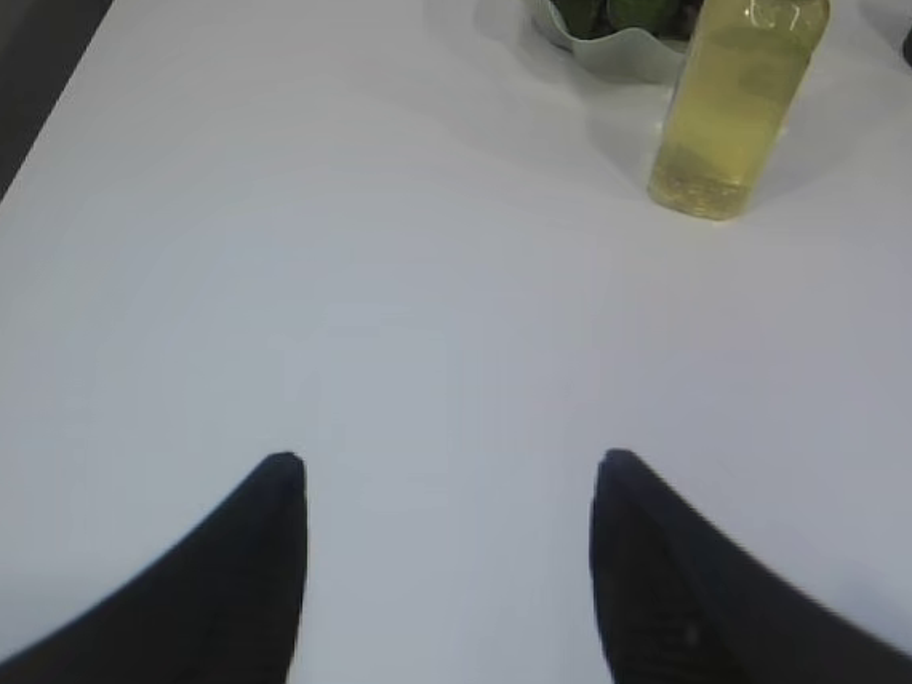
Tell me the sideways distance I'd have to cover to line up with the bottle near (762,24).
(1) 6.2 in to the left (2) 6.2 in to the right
2
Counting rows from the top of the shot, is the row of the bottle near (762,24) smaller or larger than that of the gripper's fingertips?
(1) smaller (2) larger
1
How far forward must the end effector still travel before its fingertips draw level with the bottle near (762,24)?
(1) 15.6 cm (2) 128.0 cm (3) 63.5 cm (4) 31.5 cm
4
